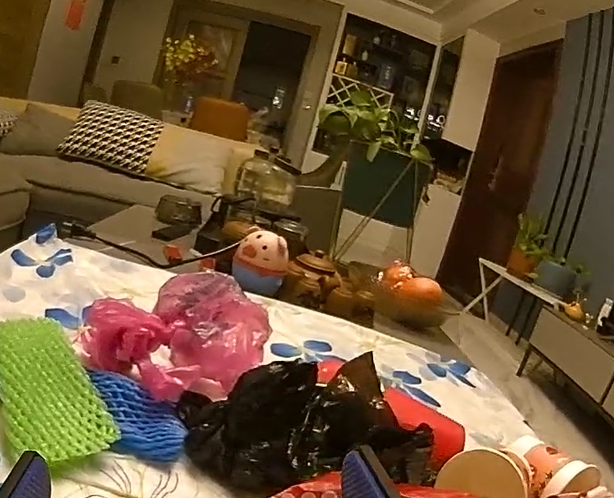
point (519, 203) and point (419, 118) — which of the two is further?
point (419, 118)

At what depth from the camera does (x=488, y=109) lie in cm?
436.3

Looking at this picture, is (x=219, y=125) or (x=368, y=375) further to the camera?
(x=219, y=125)

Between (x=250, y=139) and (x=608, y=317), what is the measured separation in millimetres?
2483

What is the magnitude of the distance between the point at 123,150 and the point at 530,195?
283.0 centimetres

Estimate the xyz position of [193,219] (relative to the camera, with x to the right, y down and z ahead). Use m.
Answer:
(-0.245, -0.068, 1.056)

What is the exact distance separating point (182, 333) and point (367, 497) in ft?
0.854

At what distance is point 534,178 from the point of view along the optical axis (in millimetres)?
3432

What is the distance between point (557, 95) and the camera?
317.8cm

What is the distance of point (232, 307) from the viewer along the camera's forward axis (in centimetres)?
35.7

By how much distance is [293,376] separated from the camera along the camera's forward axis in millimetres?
286

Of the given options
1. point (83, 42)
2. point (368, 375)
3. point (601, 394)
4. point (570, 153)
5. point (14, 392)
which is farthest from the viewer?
point (83, 42)

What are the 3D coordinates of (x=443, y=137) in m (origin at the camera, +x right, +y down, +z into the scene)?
(1.321, -1.078, 4.473)

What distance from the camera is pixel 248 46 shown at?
499.6 centimetres

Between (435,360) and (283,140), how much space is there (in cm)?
464.6

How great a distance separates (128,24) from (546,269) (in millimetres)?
4597

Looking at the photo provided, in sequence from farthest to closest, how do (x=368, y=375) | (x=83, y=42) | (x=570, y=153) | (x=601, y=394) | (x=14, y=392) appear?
(x=83, y=42) → (x=570, y=153) → (x=601, y=394) → (x=368, y=375) → (x=14, y=392)

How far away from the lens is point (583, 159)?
9.105ft

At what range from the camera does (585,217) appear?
2652 millimetres

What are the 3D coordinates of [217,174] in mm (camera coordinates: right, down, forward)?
(-341, -296, 1882)

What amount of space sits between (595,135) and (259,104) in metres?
3.477

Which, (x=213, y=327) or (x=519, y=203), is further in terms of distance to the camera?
(x=519, y=203)

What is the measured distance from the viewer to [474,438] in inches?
18.58
